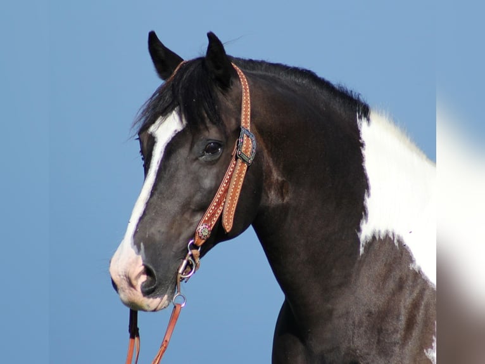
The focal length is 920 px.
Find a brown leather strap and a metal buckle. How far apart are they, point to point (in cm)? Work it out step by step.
Brown leather strap: pixel (232, 174), depth ≈ 197.8 cm
Metal buckle: pixel (241, 143), depth ≈ 198.0 cm
Gap across the image ≈ 6.8 cm
Depth gap = 198.0 - 197.8 = 0.2 cm
Total distance = √(gap across the image² + depth gap²) = √(6.8² + 0.2²) = 6.8 cm
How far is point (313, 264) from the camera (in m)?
2.058
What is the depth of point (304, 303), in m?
2.061
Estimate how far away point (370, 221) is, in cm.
209.4
